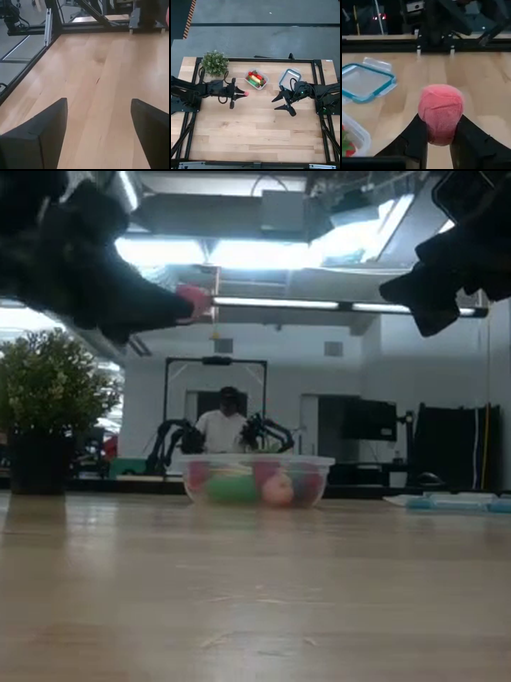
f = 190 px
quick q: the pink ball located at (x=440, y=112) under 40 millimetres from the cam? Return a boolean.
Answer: False
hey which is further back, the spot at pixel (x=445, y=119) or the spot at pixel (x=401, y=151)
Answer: The spot at pixel (x=445, y=119)
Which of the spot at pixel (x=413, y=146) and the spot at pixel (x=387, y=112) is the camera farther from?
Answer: The spot at pixel (x=387, y=112)
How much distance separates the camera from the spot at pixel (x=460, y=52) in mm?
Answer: 614 millimetres
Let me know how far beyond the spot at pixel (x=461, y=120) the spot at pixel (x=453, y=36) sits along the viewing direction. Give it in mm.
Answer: 563 millimetres
